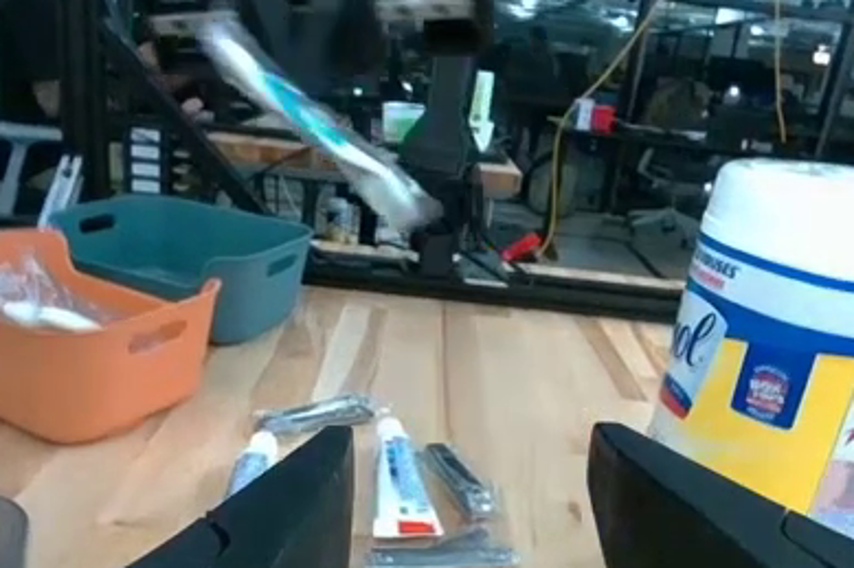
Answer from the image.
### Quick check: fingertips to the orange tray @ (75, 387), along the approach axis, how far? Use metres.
0.268 metres

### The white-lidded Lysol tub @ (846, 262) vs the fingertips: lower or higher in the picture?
higher

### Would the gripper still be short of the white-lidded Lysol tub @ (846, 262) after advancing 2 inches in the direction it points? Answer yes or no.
yes

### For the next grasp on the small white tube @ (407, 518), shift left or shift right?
left

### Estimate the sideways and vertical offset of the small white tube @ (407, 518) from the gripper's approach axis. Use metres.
left by 0.018 metres, down by 0.162 metres

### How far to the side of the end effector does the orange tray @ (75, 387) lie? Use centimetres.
left by 20.4 centimetres

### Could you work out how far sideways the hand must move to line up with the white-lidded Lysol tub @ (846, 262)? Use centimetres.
right by 13.3 centimetres

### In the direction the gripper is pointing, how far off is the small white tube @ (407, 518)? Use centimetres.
22.8 centimetres

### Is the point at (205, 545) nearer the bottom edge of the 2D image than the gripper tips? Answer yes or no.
yes

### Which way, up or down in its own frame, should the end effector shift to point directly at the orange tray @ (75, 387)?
down

